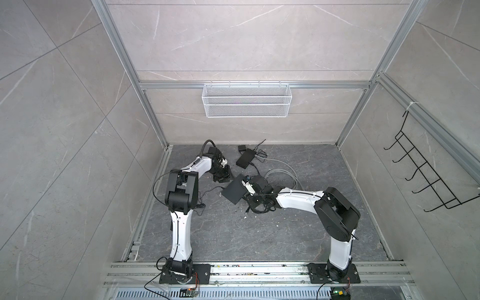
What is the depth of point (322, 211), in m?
0.496
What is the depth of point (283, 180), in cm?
104.9
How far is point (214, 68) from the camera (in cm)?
89.0
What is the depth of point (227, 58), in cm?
85.2
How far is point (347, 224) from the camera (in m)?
0.497
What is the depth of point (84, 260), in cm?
64.2
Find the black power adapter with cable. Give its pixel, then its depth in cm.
(241, 148), 120.0 cm
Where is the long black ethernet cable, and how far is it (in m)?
(250, 162), 1.123 m
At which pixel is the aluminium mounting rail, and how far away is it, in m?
(119, 274), 0.757 m
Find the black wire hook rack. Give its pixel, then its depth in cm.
(449, 200), 59.2 cm
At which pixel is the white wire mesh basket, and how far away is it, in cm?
(217, 103), 95.9 cm
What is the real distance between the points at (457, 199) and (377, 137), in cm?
43.7
